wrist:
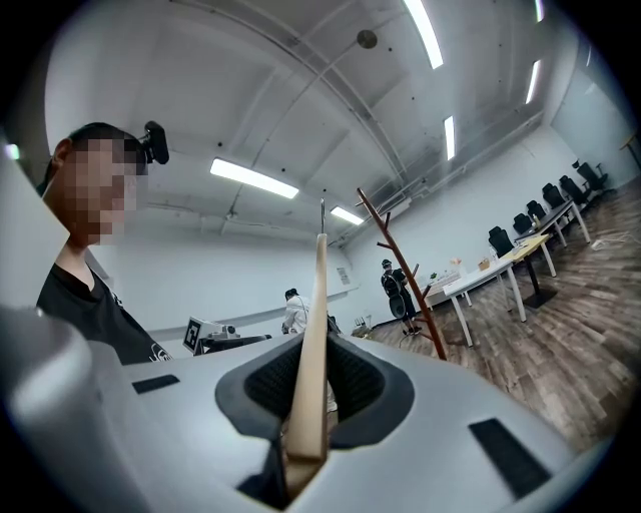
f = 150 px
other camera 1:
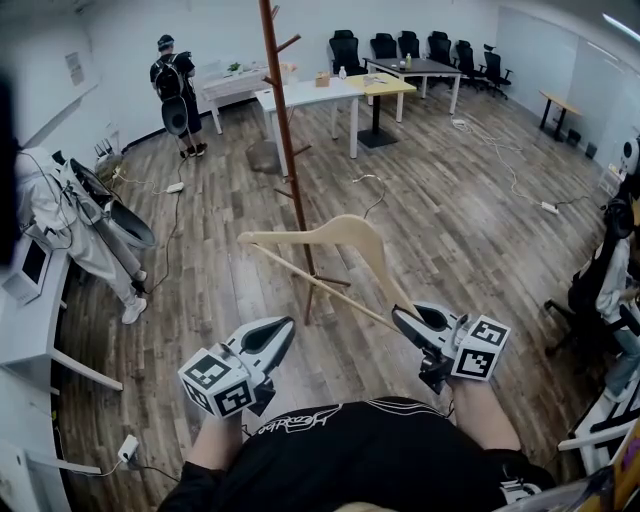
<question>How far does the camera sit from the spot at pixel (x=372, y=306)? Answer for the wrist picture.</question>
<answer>That's 15.0 ft.</answer>
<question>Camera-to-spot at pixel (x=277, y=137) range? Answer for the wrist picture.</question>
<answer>The depth is 5.8 ft.</answer>
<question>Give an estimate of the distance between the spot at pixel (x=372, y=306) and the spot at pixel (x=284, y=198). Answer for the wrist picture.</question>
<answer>Around 13.1 ft.</answer>
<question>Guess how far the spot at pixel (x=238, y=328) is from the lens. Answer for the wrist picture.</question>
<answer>Roughly 6.8 ft.</answer>
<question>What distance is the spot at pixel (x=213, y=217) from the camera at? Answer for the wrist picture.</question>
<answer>About 6.9 ft.</answer>
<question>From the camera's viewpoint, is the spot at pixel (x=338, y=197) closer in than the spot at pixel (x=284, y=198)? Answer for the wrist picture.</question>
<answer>nope</answer>
